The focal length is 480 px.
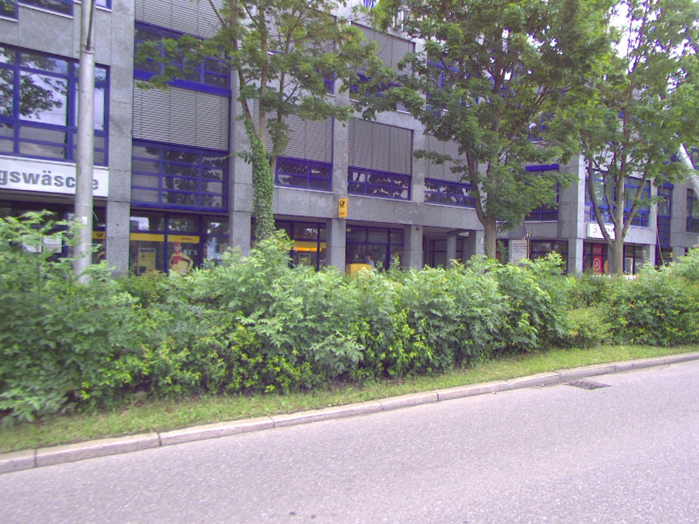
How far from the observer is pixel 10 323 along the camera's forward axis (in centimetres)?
410

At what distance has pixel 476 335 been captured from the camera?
6999 mm

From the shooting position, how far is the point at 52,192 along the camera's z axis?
41.0ft

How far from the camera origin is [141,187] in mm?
14367

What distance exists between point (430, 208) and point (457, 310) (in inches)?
525

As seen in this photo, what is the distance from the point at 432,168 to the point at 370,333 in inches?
592

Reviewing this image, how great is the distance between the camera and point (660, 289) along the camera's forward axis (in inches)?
370

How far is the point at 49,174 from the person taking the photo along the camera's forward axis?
1228 centimetres

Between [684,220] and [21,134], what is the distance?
122 ft

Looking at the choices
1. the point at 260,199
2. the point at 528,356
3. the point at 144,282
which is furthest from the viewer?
the point at 260,199

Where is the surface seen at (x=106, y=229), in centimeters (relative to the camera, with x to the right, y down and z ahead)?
(-694, -90, 1324)

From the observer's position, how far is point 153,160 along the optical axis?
47.6 feet

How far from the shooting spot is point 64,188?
1250 centimetres

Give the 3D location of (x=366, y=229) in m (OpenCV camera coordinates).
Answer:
(0.75, -1.43, 21.62)

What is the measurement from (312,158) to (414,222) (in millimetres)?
5236

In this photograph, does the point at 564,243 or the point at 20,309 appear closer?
the point at 20,309

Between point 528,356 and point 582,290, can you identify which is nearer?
point 528,356

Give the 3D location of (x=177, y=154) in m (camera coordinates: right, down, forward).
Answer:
(-5.49, -3.28, 14.87)

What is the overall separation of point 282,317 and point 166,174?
1089 cm

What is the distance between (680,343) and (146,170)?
14.2 meters

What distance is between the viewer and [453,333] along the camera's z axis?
696 cm

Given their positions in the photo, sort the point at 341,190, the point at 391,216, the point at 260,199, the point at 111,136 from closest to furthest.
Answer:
the point at 260,199, the point at 111,136, the point at 341,190, the point at 391,216

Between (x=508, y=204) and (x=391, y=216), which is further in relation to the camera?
(x=391, y=216)
